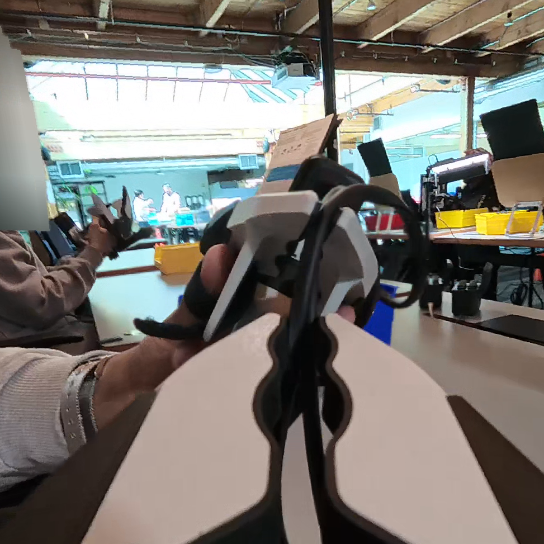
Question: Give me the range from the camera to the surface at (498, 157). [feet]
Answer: Around 7.1 feet.

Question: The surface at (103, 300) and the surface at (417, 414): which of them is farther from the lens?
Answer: The surface at (103, 300).

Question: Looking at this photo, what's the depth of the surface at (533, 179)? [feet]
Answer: Around 6.7 feet.

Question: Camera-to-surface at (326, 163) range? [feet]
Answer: Around 0.9 feet.

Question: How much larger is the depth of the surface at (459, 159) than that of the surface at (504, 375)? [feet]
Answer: Around 6.1 feet.

